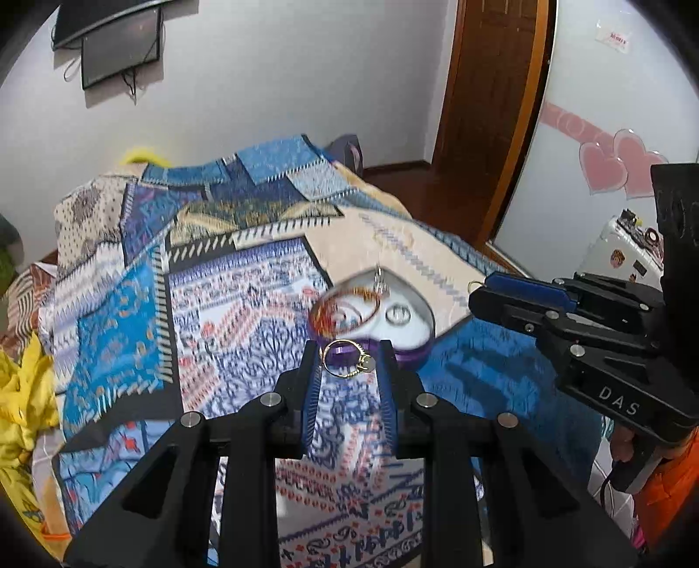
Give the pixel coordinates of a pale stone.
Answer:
[368, 364]

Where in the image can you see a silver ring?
(398,315)

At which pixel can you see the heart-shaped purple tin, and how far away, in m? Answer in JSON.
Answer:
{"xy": [417, 355], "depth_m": 0.188}

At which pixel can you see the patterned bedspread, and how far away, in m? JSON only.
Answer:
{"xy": [245, 289], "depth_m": 0.264}

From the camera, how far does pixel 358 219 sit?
37.9 centimetres

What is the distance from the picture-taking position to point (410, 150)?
6.489 ft

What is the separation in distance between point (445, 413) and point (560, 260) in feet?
4.155

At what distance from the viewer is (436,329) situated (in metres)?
0.237

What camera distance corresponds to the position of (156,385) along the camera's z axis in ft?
0.536

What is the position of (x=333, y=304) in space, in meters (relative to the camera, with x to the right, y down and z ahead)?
(-0.014, 0.020, 0.235)

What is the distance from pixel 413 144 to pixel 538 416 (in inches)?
86.58

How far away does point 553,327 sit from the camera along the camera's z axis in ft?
0.304

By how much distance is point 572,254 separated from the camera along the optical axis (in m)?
0.864

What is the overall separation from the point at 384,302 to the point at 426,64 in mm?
2083

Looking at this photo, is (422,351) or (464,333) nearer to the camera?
(422,351)

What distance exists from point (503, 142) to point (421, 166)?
0.834m

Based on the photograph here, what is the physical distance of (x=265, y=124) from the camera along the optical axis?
1.235 metres

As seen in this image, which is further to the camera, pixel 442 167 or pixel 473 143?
pixel 442 167

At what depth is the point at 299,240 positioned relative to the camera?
0.321 metres

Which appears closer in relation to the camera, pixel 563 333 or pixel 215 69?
pixel 563 333

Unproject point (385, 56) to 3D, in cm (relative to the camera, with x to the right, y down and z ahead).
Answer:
(22.6, -145.0, 126.9)
